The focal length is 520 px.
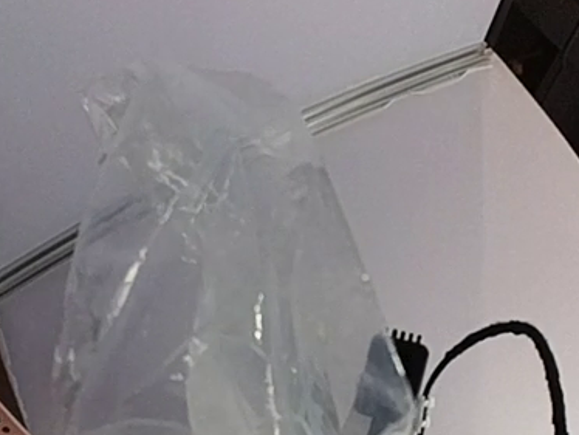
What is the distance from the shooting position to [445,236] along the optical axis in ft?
2.486

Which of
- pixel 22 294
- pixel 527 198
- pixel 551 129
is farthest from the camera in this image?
pixel 551 129

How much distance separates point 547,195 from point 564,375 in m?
0.297

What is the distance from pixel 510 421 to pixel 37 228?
0.723m

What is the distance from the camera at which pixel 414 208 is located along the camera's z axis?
78.1 cm

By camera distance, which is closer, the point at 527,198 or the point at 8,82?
the point at 8,82

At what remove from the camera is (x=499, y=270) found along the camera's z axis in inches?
28.62

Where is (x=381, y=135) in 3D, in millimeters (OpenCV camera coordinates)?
(150, -137, 847)

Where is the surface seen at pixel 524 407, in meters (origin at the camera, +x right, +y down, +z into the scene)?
(0.322, 0.258, 0.630)

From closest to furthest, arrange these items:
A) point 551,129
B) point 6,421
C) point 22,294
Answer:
1. point 6,421
2. point 22,294
3. point 551,129

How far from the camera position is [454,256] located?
2.432 ft

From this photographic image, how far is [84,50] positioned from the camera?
0.526m

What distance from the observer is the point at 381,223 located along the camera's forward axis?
772 mm

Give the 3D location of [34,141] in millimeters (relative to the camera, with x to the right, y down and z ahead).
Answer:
(-310, -98, 583)

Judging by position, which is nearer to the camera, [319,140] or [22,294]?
[22,294]

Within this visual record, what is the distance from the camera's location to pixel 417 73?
0.888 m

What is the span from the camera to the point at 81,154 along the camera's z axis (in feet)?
2.127

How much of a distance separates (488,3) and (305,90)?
385 mm

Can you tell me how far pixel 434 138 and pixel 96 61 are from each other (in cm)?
54.3

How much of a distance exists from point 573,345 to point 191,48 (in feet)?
2.182

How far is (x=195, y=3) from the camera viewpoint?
0.560 meters

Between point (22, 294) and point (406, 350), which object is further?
point (22, 294)

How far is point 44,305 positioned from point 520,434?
70.9cm
